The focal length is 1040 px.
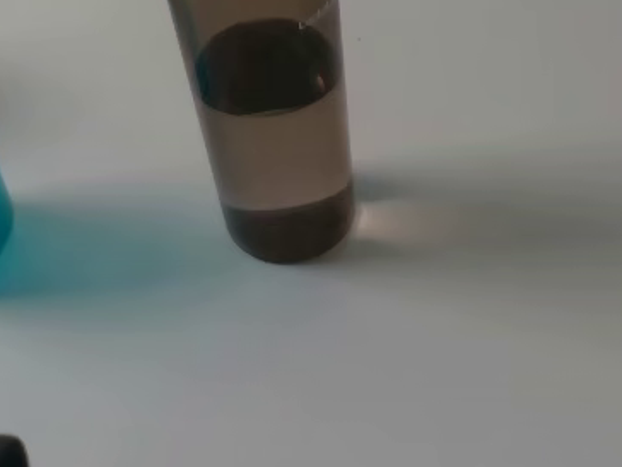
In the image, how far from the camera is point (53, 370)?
44.6 centimetres

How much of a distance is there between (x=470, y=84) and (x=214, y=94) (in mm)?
196

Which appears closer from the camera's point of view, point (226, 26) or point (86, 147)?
point (226, 26)

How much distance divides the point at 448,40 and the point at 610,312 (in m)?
0.191

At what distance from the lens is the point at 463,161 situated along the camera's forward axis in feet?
1.654

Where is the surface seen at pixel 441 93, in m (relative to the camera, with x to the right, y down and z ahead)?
(0.068, -0.073, 0.536)

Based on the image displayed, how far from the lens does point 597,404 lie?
1.359 feet

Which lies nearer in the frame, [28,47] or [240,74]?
[240,74]

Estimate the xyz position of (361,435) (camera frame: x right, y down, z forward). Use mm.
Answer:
(20, 80, 413)

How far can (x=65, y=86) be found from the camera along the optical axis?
0.560m

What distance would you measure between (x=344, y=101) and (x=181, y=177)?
0.411 ft

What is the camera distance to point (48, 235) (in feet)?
1.618

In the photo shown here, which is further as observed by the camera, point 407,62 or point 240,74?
point 407,62

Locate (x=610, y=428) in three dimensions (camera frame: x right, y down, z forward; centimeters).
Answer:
(11.8, 7.7, 40.6)

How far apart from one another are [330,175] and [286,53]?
7.8cm

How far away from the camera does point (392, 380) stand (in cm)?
42.8

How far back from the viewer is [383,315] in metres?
0.449

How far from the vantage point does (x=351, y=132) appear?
0.522 meters

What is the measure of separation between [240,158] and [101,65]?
0.187m

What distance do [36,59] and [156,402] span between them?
232 mm

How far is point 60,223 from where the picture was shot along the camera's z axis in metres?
0.498
